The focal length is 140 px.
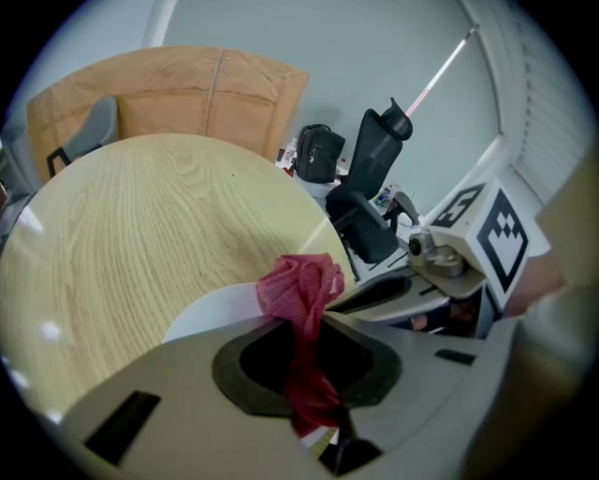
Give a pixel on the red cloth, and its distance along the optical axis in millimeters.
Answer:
[299, 291], 91 millimeters

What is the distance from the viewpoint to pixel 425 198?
5.129 feet

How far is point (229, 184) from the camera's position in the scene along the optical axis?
0.21 metres

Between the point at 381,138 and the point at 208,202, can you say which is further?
the point at 381,138

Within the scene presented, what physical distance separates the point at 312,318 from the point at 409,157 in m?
1.76

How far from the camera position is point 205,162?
0.707ft

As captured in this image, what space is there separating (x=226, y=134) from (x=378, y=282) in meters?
0.87

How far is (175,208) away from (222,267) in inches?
4.11

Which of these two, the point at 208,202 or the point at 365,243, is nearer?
the point at 208,202

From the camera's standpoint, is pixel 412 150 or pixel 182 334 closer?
pixel 182 334

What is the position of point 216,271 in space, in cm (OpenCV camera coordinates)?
(-8.5, 3.2, 13.1)

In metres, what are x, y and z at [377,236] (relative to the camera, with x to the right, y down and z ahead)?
(0.520, -0.023, 0.866)

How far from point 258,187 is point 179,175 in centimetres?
13.6

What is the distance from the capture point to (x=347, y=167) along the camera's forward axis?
1101 mm

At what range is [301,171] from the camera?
0.95 m

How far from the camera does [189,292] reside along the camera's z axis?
0.11 metres

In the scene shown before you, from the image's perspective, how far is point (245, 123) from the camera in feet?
1.85

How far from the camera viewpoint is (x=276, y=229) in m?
0.20
